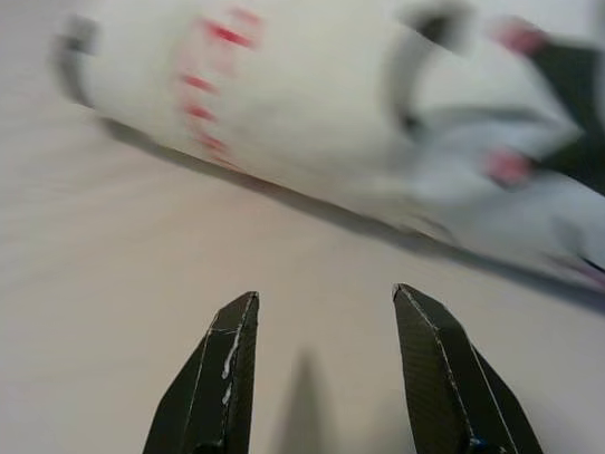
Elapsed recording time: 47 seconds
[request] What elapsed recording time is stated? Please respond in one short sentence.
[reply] The stated elapsed recording time is 47 seconds.
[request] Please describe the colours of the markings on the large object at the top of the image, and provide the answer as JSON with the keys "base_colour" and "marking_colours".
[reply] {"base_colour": "white", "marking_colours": ["red", "pink", "black", "grey"]}
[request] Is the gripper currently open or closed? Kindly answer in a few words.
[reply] The gripper is open.
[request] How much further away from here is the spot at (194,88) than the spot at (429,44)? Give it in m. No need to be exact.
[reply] Estimated 0.05 meters.
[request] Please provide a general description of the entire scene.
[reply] Two dark gripper fingers extend into view from the bottom of the image above a plain, pale surface. A blurred, elongated white object with coloured markings lies across the upper part of the view.
